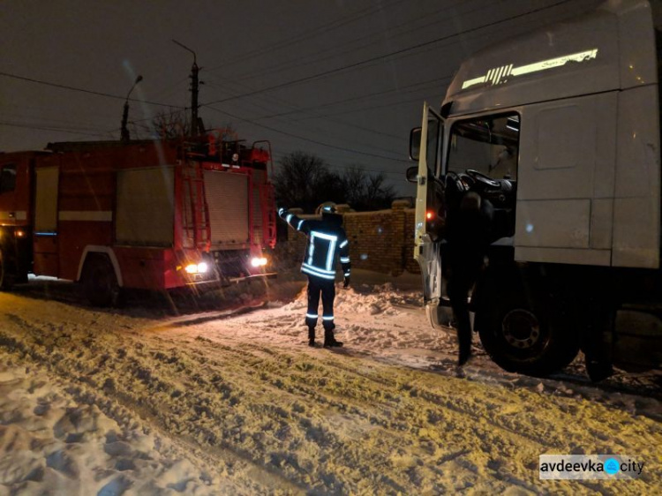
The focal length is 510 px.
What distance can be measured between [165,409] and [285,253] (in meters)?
16.4

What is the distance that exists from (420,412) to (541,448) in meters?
0.97

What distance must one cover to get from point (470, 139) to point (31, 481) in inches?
218

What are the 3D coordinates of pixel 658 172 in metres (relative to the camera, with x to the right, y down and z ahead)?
(2.75, -0.63, 4.26)

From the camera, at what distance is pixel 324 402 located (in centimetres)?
447

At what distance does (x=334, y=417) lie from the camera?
4133mm

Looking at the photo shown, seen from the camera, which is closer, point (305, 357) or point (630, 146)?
point (630, 146)

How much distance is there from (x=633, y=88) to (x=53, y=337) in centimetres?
728

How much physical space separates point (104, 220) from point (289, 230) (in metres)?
11.7

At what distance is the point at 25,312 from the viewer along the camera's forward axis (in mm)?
8562

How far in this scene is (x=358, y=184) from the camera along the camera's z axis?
63406 mm

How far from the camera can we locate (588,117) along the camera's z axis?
4.62 meters

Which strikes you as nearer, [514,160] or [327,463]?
[327,463]

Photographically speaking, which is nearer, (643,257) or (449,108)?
(643,257)

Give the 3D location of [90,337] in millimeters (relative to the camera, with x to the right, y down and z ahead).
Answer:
(-3258, 1214, 6867)

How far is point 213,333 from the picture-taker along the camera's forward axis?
7398 mm

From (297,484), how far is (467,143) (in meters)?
4.55

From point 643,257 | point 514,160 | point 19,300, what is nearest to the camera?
point 643,257

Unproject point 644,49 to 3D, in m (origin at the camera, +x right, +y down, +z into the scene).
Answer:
(2.67, -1.69, 4.32)

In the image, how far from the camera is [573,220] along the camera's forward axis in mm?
4707

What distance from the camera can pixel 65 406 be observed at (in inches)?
169

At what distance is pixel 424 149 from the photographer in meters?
5.43

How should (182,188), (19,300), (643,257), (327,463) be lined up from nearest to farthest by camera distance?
1. (327,463)
2. (643,257)
3. (182,188)
4. (19,300)
